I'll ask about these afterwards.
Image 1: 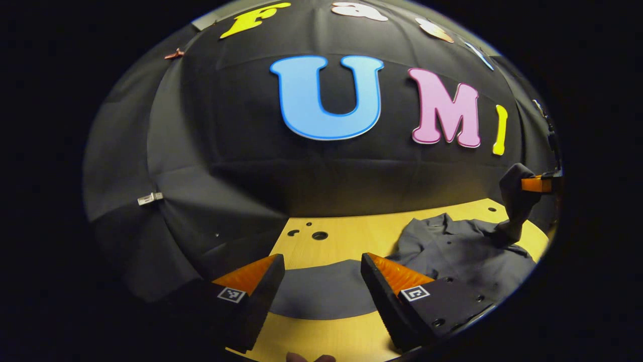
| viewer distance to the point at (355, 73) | 0.35 m. |
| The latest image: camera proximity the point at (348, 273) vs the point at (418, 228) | The point at (348, 273). |
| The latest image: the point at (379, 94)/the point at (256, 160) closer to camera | The point at (379, 94). |
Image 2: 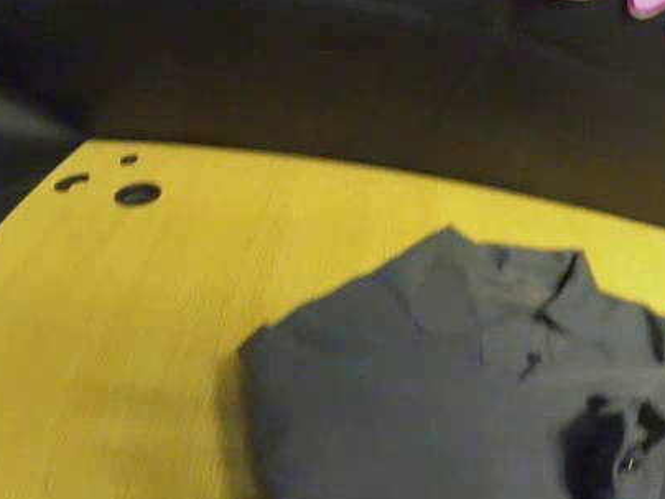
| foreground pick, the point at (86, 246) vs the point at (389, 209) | The point at (86, 246). |
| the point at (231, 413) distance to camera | 0.36 m. |
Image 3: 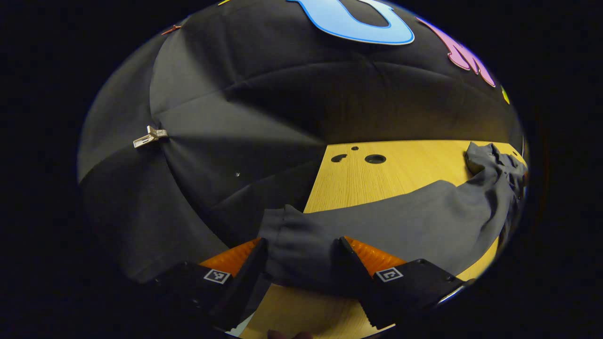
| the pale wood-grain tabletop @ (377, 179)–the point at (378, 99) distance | 0.23 m. |
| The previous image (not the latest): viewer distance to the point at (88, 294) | 0.44 m. |
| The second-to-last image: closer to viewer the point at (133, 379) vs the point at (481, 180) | The point at (133, 379). |
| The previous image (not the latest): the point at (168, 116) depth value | 0.56 m. |
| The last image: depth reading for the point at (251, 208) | 0.41 m. |
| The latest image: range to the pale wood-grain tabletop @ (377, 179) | 0.26 m. |
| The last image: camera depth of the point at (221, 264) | 0.08 m. |
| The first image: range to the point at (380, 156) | 0.46 m. |
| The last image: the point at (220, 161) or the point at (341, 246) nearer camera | The point at (341, 246). |
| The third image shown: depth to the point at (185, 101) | 0.29 m. |
